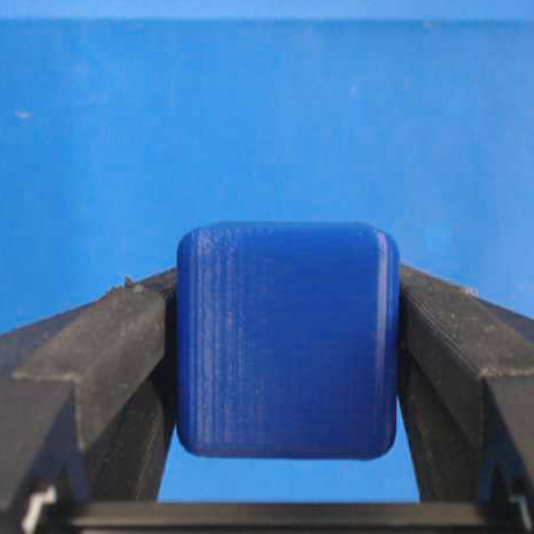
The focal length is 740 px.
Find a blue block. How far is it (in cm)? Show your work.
Location: (289, 305)
Opposite edges: (287, 224), (287, 456)
Apparent size = 456 − 224 = 232 px
Real size ≈ 3.9 cm
Depth = focal length × real size / apparent size = 740 × 3.9 / 232 = 12.4 cm
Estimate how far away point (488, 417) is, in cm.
9.5
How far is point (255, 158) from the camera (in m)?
0.30
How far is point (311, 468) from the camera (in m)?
0.31
